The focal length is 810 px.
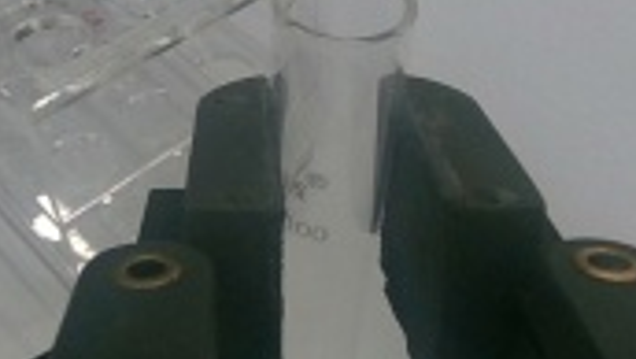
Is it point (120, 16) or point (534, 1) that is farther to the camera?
point (534, 1)

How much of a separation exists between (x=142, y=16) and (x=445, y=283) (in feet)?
0.397

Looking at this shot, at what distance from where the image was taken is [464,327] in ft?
0.263

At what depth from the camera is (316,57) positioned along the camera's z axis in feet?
0.286

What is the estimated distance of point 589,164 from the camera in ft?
0.835

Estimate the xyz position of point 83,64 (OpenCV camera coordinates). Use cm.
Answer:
(-4.9, -2.4, 16.6)

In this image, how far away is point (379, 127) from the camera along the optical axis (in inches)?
3.66

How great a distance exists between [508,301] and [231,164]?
0.031 meters

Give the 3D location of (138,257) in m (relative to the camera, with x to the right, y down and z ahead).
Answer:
(-0.017, 0.007, 0.075)

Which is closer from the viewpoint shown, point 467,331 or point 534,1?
point 467,331

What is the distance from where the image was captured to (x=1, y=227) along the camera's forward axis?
22.4 centimetres

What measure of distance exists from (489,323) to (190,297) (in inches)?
1.19

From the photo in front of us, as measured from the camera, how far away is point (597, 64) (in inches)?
11.15

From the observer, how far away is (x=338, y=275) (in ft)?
0.328

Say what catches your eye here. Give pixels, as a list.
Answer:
- clear tube (338, 116)

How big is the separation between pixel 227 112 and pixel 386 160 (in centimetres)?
2.0

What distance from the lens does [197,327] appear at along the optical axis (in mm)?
65

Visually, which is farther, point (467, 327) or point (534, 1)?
point (534, 1)
